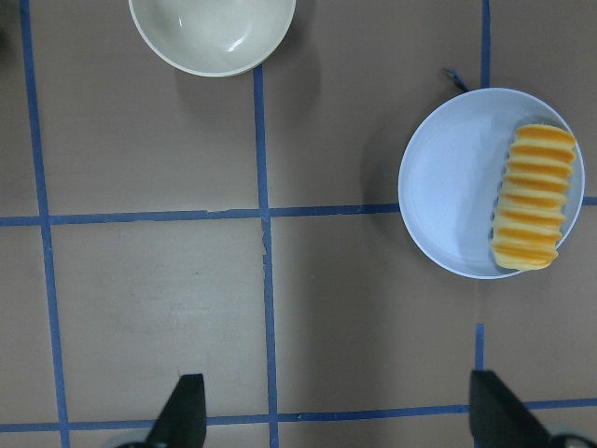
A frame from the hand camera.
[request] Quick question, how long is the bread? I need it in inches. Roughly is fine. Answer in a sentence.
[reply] The longest measurement of the bread is around 6 inches.
